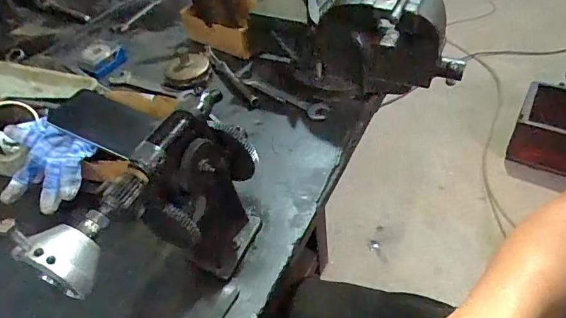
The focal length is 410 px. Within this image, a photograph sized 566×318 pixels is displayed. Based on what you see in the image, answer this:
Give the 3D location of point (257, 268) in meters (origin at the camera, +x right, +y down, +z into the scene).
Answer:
(-0.027, 0.119, 0.447)

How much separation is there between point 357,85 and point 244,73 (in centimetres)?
21.4

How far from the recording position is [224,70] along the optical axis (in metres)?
0.697

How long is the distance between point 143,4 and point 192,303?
2.297ft

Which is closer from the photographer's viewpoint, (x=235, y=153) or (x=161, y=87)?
(x=235, y=153)

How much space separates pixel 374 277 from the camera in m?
1.049

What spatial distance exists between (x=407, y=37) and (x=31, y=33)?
76.6cm

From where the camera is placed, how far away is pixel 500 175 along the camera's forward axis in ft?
4.232

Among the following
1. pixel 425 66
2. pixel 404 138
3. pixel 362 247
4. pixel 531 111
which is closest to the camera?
pixel 425 66

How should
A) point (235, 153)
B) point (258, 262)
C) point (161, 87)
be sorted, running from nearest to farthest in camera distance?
1. point (235, 153)
2. point (258, 262)
3. point (161, 87)

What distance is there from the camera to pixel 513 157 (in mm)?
1245

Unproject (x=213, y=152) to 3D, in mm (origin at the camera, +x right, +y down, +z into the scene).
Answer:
(-70, -7, 413)

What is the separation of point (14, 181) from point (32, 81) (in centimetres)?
23.1

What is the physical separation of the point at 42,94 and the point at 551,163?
4.476ft

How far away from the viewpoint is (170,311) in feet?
1.386

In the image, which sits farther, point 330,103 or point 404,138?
point 404,138

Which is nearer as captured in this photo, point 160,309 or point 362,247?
point 160,309

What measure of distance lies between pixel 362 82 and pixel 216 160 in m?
0.312

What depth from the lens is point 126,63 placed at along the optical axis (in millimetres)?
765

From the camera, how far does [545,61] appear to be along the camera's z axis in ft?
5.968

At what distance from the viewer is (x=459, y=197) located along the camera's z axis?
1208 mm

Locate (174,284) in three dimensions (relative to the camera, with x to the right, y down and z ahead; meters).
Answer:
(-0.113, 0.131, 0.431)

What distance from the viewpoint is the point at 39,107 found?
2.046 ft
